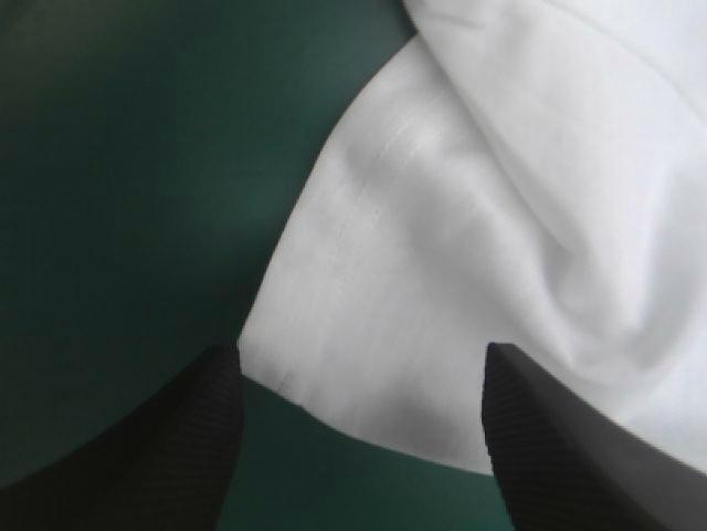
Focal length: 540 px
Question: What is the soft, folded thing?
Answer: A piece of cloth

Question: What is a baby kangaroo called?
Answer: A joey

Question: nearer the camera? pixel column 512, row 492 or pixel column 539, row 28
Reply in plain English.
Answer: Going with pixel column 512, row 492.

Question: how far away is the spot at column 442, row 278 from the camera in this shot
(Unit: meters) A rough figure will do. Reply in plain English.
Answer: Estimated at 0.14 metres.

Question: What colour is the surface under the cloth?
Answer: It is dark green.

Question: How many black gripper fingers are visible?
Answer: Two

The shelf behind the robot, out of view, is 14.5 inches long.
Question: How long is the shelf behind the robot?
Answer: The shelf is 14.5 inches long.

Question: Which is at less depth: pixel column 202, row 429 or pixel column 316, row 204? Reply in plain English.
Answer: Going with pixel column 202, row 429.

